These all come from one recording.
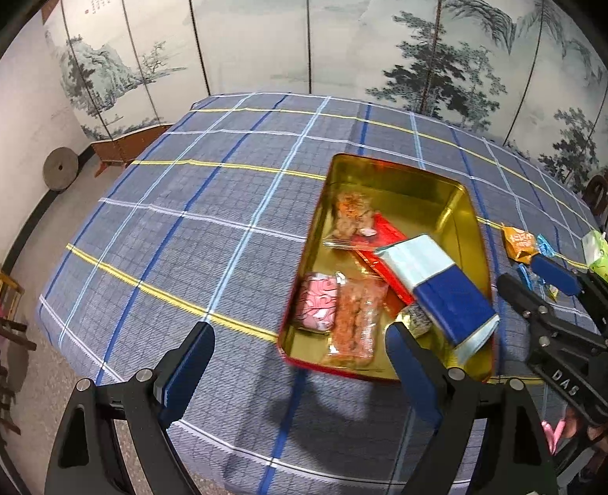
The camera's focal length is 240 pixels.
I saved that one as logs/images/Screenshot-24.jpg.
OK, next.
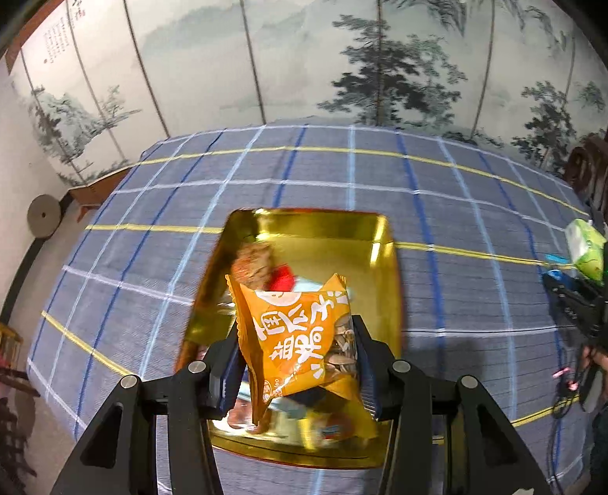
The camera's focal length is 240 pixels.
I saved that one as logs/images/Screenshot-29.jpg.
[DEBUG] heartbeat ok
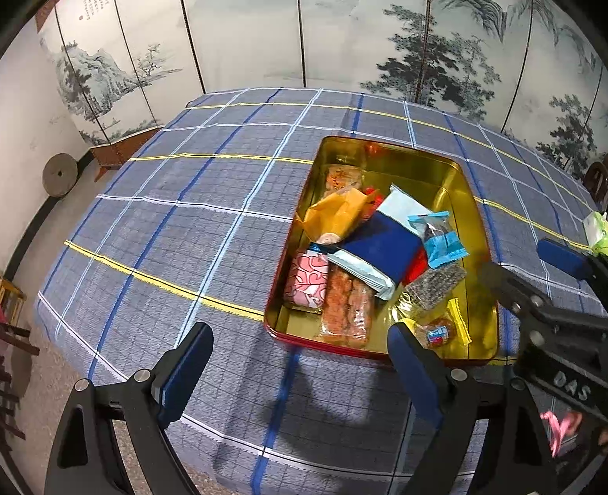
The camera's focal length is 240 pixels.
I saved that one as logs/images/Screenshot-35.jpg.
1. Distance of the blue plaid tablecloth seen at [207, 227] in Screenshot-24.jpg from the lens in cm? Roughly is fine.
The camera is 27 cm from the blue plaid tablecloth seen at [207, 227] in Screenshot-24.jpg.
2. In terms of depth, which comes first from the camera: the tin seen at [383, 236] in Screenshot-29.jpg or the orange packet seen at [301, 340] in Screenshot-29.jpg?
The orange packet.
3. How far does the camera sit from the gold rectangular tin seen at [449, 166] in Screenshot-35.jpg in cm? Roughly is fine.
25 cm.
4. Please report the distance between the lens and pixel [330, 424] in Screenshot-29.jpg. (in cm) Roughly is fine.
Roughly 15 cm.
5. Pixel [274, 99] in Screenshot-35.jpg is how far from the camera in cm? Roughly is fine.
Close to 48 cm.
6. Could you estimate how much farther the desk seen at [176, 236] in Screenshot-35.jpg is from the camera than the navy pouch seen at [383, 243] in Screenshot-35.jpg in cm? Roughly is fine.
6 cm farther.
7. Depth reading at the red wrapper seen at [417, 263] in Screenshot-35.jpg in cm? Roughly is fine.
I'd estimate 19 cm.
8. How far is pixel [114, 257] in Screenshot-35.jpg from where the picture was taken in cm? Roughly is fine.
24 cm.
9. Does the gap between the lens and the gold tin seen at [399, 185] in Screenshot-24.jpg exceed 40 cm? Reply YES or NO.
NO
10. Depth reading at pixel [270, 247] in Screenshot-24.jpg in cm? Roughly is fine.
Maybe 26 cm.
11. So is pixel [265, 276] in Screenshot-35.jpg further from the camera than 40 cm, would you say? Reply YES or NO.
NO
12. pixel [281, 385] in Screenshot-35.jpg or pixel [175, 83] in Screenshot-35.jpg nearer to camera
Pixel [281, 385] in Screenshot-35.jpg is closer.
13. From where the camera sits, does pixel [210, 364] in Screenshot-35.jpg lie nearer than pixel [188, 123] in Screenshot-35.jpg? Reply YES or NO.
YES
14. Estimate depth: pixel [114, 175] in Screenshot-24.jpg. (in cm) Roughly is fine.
Roughly 147 cm.
